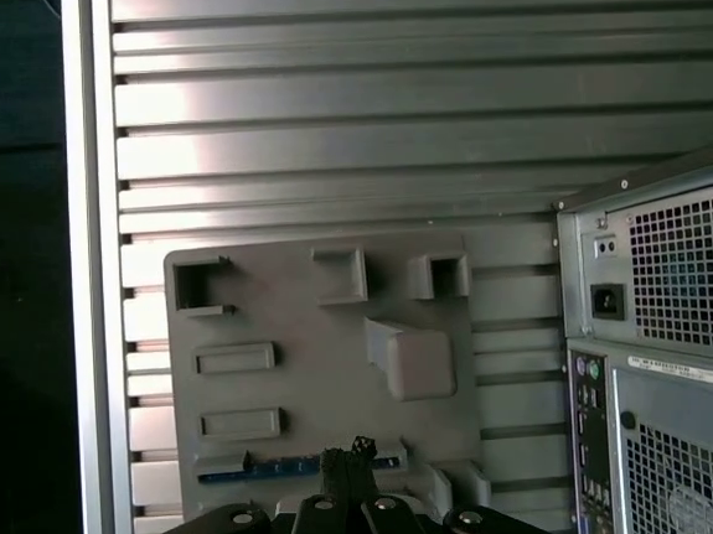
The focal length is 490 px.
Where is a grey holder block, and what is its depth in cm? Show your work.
Position in the image: (413, 357)
Opposite edges: (407, 326), (414, 399)
Span in pixels = √((414 − 407)² + (399 − 326)²) = 73 px
True span ≈ 3.2 cm
Distance = focal length × true span ÷ span in pixels = 490 × 3.2 ÷ 73 = 21.5 cm
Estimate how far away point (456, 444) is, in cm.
35.4
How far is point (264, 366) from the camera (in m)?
0.342
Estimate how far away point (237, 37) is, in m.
0.367
